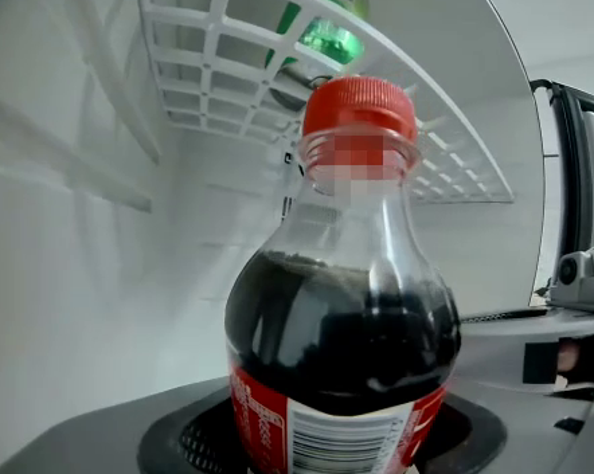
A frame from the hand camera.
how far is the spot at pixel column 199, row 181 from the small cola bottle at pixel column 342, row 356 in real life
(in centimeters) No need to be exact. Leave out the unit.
21
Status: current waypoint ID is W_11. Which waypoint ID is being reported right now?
The current waypoint ID is W_11.
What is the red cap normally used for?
It seals the bottle so the drink doesn't spill or go flat.
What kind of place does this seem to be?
It looks like the inside of a white fridge or similar cabinet with a white grid shelf.
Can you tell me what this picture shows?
A clear bottle of dark drink with a red cap and red label stands close to the camera in a white interior, with a white grid shelf above it and something green on the shelf.
